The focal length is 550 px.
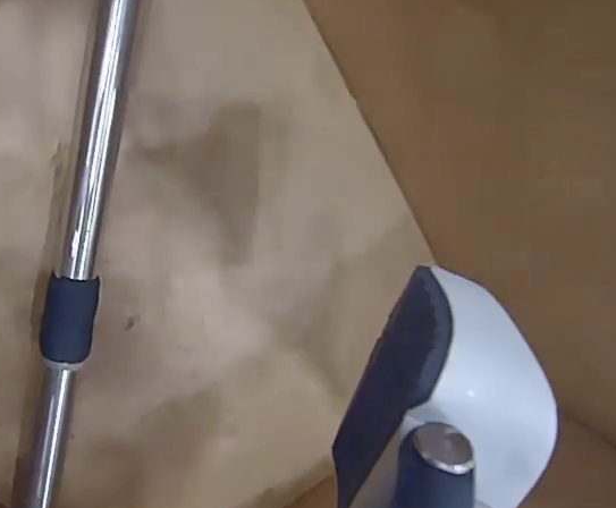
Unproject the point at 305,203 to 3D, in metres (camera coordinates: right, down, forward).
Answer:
(-0.002, -0.018, 0.232)

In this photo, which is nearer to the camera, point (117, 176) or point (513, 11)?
point (513, 11)

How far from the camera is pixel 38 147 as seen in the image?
0.180 metres

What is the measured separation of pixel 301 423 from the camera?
0.263 metres

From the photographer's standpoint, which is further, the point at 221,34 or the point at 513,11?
the point at 221,34

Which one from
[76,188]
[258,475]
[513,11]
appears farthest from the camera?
[258,475]

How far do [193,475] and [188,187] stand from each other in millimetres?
135

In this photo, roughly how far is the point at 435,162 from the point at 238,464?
158mm

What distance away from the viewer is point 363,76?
208 millimetres

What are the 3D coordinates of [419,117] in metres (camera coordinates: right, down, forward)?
(0.035, -0.043, 0.195)

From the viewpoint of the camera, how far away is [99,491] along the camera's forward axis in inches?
9.16

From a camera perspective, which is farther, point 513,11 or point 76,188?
point 76,188

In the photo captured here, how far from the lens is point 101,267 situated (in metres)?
0.204

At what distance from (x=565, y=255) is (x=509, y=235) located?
0.021 metres

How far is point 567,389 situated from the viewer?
234mm

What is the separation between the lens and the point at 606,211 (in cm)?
15.3

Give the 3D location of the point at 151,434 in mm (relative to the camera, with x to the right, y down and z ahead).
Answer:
(-68, 83, 236)

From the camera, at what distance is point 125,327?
0.707 ft

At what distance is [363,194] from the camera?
0.241 m

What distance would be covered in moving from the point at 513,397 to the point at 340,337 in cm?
16.7

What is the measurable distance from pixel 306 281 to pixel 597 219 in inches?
4.48

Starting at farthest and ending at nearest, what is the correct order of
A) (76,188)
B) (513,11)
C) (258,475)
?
(258,475), (76,188), (513,11)
